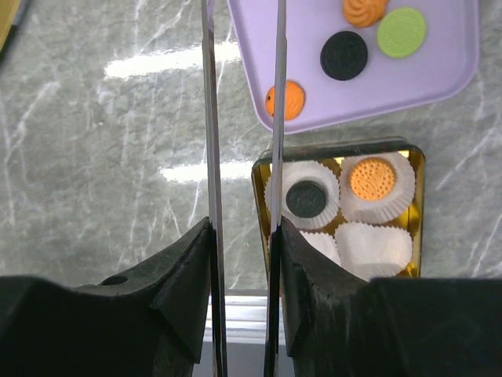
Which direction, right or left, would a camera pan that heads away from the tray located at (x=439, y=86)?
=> left
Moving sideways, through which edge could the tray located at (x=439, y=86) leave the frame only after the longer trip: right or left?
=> left
